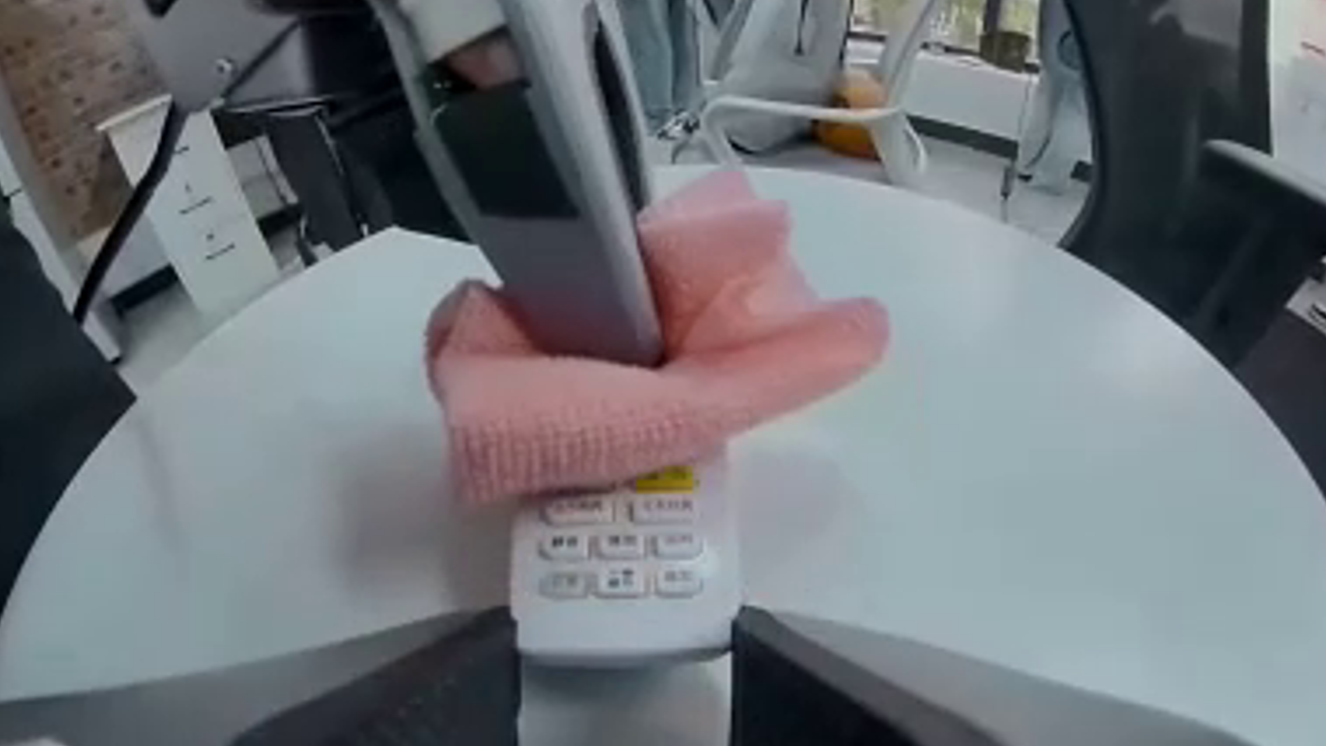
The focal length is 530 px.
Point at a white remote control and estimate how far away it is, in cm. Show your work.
Position in the image: (621, 548)
Opposite edges: (512, 575), (734, 552)
Size in pixels = √((734 − 512)² + (575 − 552)²) = 223 px
Physical size ≈ 5.0 cm
Distance from the camera = focal length × physical size ÷ size in pixels = 530 × 5.0 ÷ 223 = 11.9 cm
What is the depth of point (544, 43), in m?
0.086
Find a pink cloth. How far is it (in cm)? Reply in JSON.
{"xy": [642, 365], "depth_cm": 12.9}
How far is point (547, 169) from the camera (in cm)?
9.7
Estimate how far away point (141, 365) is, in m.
1.361
